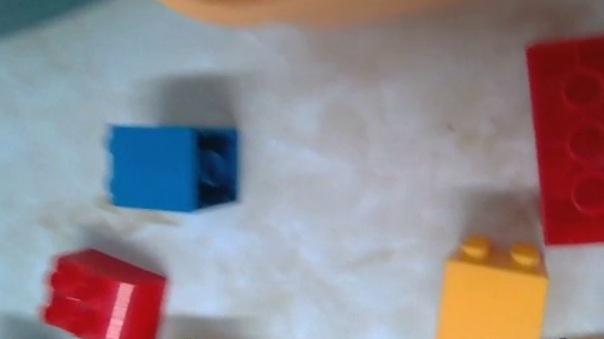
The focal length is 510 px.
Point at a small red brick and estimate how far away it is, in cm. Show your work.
Location: (102, 298)
Edges: (48, 278), (160, 322)
Span in the image = sqrt((160 - 48)^2 + (322 - 278)^2) = 120 px
True span ≈ 5.3 cm
Distance = focal length * true span / span in the image = 510 * 5.3 / 120 = 22.5 cm
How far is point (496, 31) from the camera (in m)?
0.182
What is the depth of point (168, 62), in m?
0.221
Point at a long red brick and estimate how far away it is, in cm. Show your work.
Location: (589, 141)
Edges: (580, 37), (599, 243)
Span in the image = sqrt((599 - 580)^2 + (243 - 37)^2) = 207 px
True span ≈ 6.3 cm
Distance = focal length * true span / span in the image = 510 * 6.3 / 207 = 15.5 cm
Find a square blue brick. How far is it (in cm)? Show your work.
Location: (174, 169)
Edges: (109, 167), (238, 170)
Span in the image = sqrt((238 - 109)^2 + (170 - 167)^2) = 129 px
True span ≈ 4.8 cm
Distance = focal length * true span / span in the image = 510 * 4.8 / 129 = 19.0 cm
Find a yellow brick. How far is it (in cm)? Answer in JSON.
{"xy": [489, 324], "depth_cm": 15.7}
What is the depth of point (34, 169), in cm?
24.7
